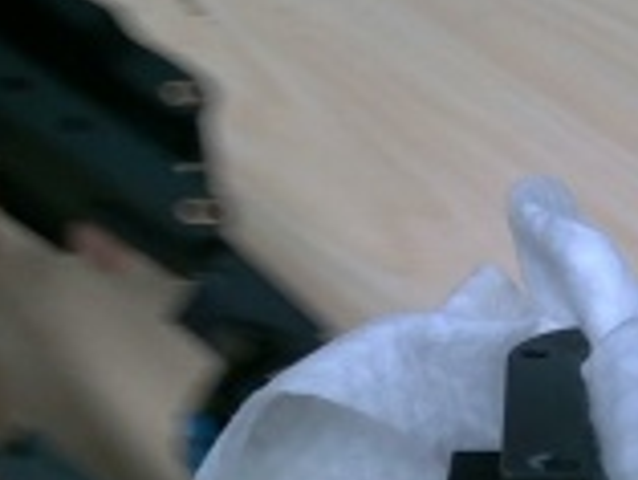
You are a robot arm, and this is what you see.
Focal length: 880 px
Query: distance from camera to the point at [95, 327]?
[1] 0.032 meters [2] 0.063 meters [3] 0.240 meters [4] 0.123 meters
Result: 3
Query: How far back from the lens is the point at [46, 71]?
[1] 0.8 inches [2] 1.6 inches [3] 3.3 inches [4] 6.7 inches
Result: 4
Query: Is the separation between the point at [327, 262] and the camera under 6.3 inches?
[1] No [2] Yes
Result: 1
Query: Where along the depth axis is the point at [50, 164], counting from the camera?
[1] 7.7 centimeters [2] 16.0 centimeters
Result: 2
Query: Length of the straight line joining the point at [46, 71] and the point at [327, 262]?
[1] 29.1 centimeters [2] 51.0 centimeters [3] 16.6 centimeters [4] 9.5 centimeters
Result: 4
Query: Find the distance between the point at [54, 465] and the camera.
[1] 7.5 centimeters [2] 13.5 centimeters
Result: 2
